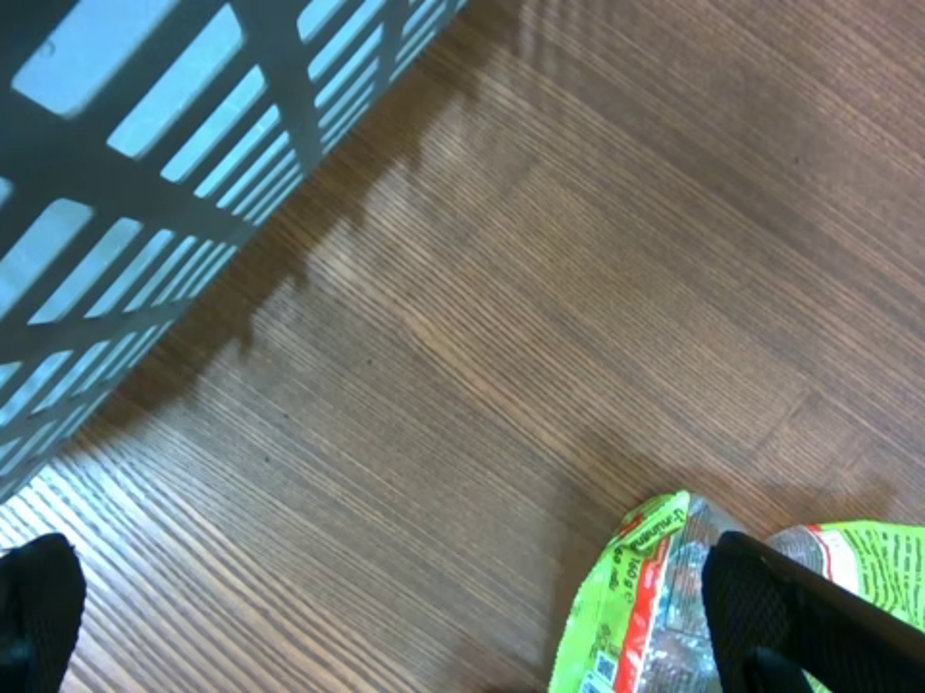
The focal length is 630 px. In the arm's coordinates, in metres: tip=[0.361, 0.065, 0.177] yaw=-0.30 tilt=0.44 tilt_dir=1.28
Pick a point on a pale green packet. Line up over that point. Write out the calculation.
Pale green packet: pixel (924, 570)
Where the gripper would land: (395, 416)
Gap right in the picture ~ 0.227 m
Gap up in the picture ~ -0.063 m
Picture right, in the arm's axes = (cos(yaw), sin(yaw)) = (cos(-0.30), sin(-0.30)) = (0.955, -0.296)
Picture up, in the arm's axes = (-sin(yaw), cos(yaw)) = (0.296, 0.955)
Move = gap right * picture right + gap up * picture up = 0.227 * (0.955, -0.296) + (-0.063) * (0.296, 0.955) = (0.198, -0.127) m
Goal = tip + move = (0.361, 0.065) + (0.198, -0.127) = (0.559, -0.062) m
Length of the move = sqrt(0.198**2 + (-0.127)**2) = 0.235 m
Lined up already (within 0.02 m)? 0.235 >= 0.02, so no
